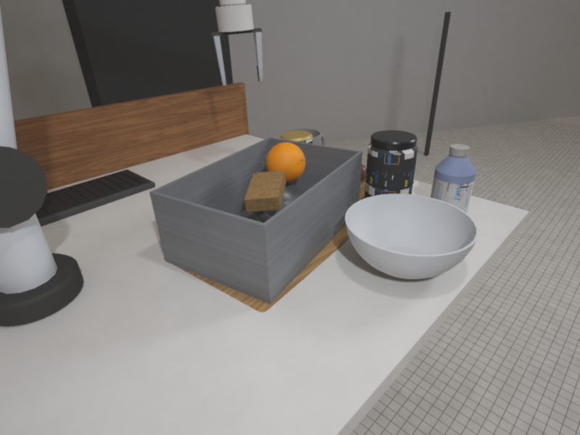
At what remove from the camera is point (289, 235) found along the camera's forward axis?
1.599 ft

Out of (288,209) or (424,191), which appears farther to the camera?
(424,191)

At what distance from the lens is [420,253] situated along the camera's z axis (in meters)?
0.572

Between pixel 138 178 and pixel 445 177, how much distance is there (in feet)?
2.133

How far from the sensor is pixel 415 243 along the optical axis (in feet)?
1.938

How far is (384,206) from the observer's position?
60.9 centimetres

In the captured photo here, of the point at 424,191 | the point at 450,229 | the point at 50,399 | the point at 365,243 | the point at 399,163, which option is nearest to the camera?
the point at 50,399

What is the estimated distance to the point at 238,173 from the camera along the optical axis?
0.679 m

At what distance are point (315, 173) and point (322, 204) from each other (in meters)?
0.176

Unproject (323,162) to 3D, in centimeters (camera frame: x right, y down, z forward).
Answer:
(6.4, -10.4, 69.7)

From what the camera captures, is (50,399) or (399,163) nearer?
(50,399)

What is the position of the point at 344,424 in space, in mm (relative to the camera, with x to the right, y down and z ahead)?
(50, 192, 342)

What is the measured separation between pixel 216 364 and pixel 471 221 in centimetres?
39.0

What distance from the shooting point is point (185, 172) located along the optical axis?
92.1 centimetres

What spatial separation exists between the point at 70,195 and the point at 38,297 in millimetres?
377

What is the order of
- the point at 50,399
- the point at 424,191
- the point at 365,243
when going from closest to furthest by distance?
the point at 50,399 → the point at 365,243 → the point at 424,191

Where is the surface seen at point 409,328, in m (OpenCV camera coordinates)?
(0.144, 0.133, 0.441)

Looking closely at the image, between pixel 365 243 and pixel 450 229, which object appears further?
pixel 450 229

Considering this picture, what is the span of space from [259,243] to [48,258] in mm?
287

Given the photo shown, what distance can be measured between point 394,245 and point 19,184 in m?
0.513

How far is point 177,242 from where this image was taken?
0.538 meters

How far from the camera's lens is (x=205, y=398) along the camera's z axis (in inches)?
14.50

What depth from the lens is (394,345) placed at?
0.420 m
